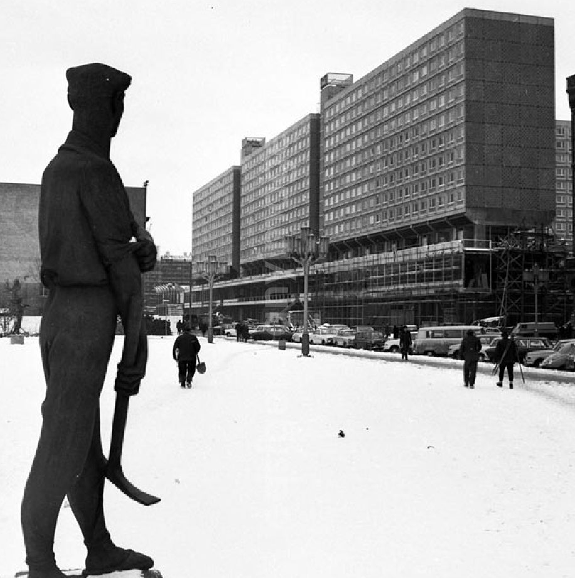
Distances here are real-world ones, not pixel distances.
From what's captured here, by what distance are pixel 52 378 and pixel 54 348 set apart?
156mm

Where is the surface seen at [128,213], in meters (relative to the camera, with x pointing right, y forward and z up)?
(-0.89, 4.24, 0.42)

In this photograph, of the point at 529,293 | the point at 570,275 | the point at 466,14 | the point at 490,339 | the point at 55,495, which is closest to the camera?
the point at 55,495

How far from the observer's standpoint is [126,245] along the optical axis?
405 centimetres

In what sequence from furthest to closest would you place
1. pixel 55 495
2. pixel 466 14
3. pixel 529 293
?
pixel 466 14
pixel 529 293
pixel 55 495

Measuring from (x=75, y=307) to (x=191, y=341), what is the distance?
15386mm

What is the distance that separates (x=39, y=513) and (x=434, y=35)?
268ft

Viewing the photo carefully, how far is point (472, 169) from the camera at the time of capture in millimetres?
73220

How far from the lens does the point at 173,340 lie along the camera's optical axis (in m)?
52.0

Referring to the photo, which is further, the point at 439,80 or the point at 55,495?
the point at 439,80

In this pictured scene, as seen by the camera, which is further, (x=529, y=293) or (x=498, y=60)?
(x=498, y=60)

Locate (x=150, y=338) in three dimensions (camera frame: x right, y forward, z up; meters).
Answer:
(-10.48, 57.83, -3.78)

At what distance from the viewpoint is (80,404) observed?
3.91 meters

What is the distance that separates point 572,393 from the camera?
20171mm

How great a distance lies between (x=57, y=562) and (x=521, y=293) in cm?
5708

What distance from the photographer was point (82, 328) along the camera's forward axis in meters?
3.91

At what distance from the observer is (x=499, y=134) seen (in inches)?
2914

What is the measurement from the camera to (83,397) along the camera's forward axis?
154 inches

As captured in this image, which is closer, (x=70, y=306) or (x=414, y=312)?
(x=70, y=306)

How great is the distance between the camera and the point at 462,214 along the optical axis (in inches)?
2876

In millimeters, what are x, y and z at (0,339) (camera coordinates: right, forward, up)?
(-18733, 49199, -3306)

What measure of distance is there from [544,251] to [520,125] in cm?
1876

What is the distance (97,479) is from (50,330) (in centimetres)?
89
